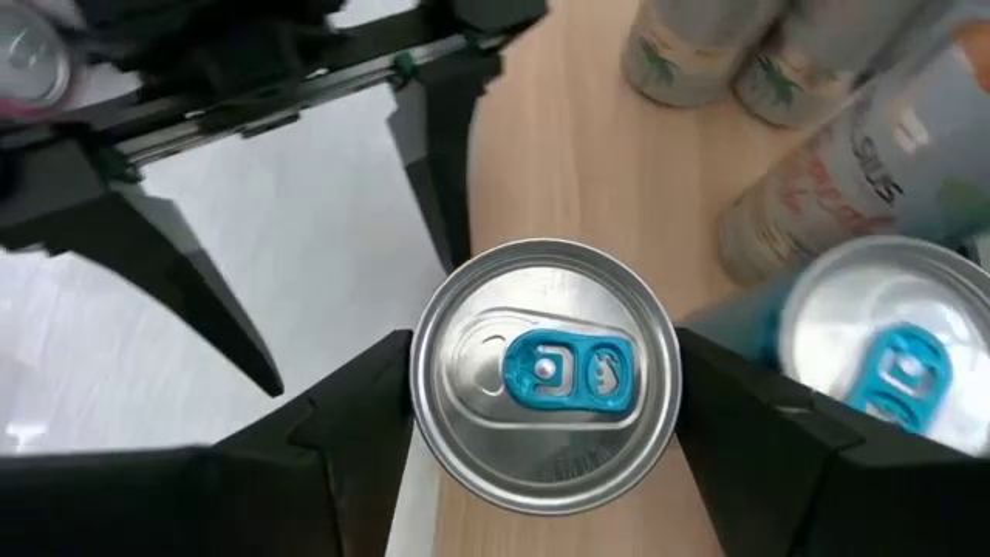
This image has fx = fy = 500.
Work out how far the blue-and-silver can near (545,376) is from the camera's viewpoint. I need it in centimetres. Answer in a sentence.
That's 9.2 cm.
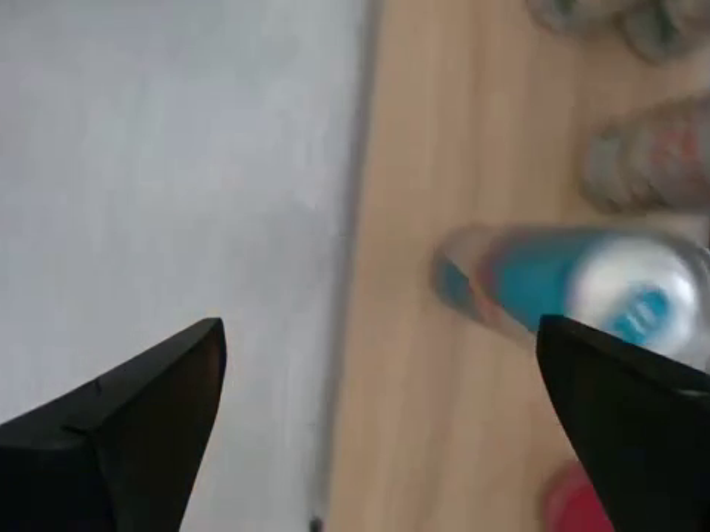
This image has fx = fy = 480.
Work out how far the blue upright can near (620,303) is from the camera's viewpoint. I need it in centimetres. Answer in a sentence.
That's 14.8 cm.
